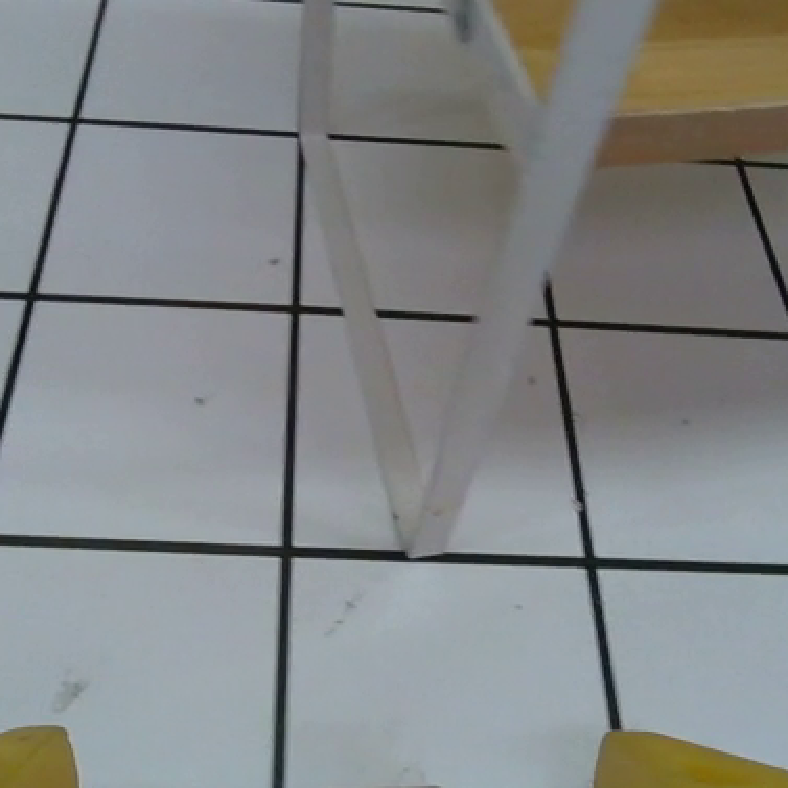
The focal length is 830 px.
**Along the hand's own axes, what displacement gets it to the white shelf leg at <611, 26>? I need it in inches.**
1.5 to the right, then 3.0 up, then 2.4 forward

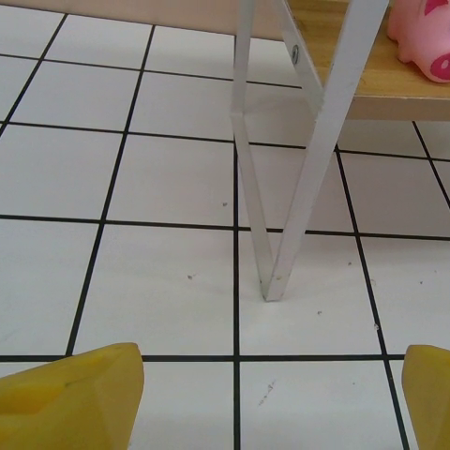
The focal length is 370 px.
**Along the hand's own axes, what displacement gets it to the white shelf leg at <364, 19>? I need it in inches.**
1.1 to the right, then 3.1 up, then 2.3 forward

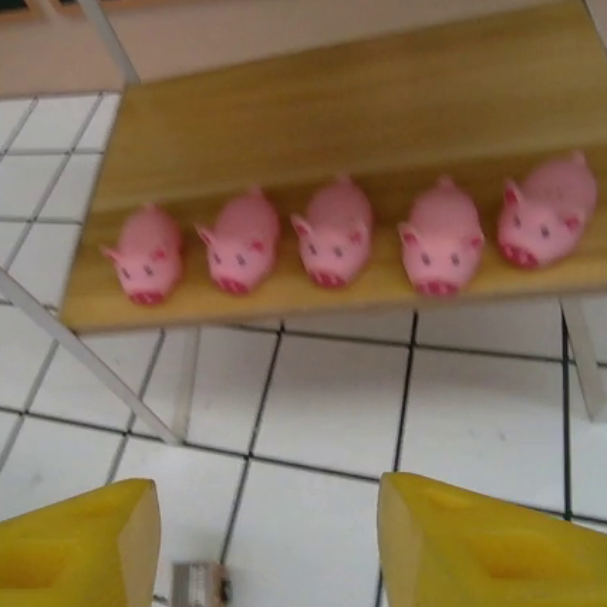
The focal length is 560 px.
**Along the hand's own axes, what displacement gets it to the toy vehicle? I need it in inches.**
1.3 to the left, then 8.8 down, then 5.6 forward

